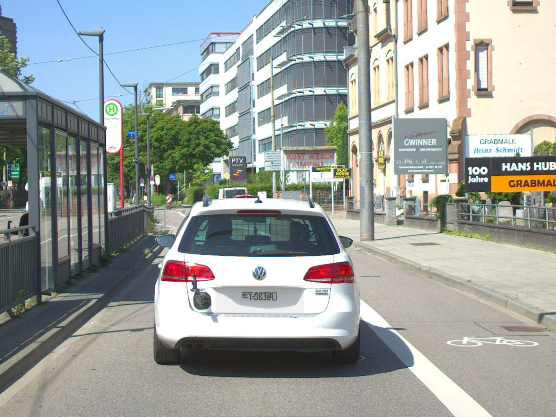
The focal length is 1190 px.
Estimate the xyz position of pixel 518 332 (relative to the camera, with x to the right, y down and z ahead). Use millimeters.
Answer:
(2640, 1351, 13124)

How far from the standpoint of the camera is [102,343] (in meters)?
12.0

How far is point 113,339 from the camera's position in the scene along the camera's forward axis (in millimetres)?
12112

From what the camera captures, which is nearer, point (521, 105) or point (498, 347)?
point (498, 347)

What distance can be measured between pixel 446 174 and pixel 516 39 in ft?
23.1

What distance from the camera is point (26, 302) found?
43.0 ft

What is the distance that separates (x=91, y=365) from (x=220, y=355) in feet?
6.01

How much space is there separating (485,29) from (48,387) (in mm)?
40661

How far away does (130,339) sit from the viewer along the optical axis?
12.4 metres

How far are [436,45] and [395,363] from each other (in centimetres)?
4324

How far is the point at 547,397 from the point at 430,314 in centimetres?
592

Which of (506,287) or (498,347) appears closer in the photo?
(498,347)

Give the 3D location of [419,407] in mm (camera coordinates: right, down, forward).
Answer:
(1010, 1410, 8504)

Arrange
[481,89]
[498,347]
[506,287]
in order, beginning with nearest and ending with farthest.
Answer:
[498,347]
[506,287]
[481,89]

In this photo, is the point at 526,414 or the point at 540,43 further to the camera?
the point at 540,43

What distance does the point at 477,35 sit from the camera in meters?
47.6

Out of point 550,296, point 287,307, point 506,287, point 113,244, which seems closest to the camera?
point 287,307

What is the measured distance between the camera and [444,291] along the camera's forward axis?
1824 centimetres

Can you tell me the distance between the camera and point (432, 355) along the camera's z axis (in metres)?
11.2

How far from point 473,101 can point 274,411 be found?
40033 millimetres

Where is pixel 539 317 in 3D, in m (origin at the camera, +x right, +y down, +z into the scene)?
(3.07, 1.27, 14.06)

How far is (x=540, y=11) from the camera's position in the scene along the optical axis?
47.8 metres

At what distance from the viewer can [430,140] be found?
47.8m
